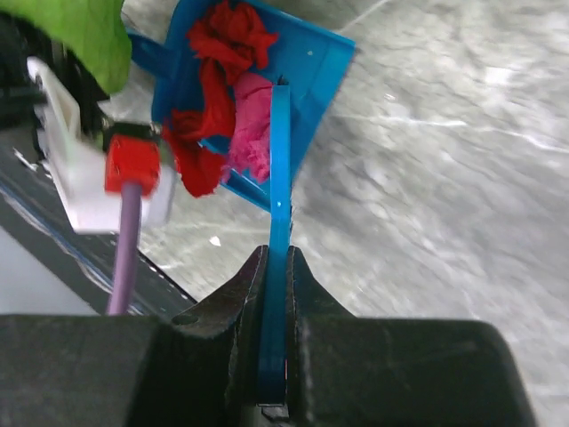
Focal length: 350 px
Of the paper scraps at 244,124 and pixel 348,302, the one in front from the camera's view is the paper scraps at 244,124.
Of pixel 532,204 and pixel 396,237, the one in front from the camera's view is pixel 532,204.
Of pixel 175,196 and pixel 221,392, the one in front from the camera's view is pixel 221,392.
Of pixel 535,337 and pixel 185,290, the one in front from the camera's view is pixel 535,337.
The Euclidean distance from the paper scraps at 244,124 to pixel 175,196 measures 10.7 centimetres.
